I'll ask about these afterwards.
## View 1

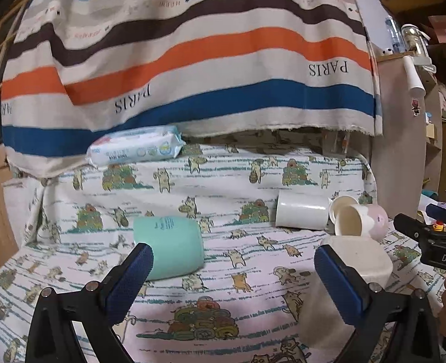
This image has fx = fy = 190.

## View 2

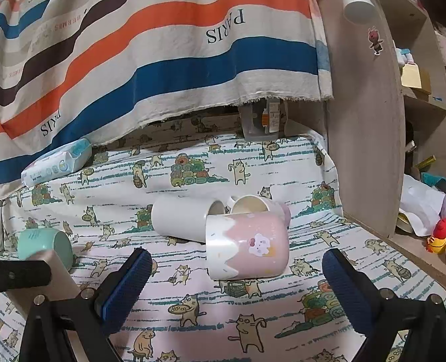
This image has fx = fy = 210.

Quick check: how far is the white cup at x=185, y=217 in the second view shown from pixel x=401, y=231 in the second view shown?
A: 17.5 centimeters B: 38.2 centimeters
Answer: B: 38.2 centimeters
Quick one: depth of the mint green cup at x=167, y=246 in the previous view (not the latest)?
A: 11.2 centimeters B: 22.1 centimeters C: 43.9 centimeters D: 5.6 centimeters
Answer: B: 22.1 centimeters
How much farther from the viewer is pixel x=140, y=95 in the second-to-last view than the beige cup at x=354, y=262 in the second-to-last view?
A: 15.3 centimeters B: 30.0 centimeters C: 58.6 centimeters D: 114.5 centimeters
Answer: B: 30.0 centimeters
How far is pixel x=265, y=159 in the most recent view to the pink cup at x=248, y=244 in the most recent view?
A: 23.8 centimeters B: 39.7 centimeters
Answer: A: 23.8 centimeters
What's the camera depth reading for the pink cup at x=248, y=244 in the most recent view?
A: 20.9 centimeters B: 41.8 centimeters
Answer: A: 20.9 centimeters
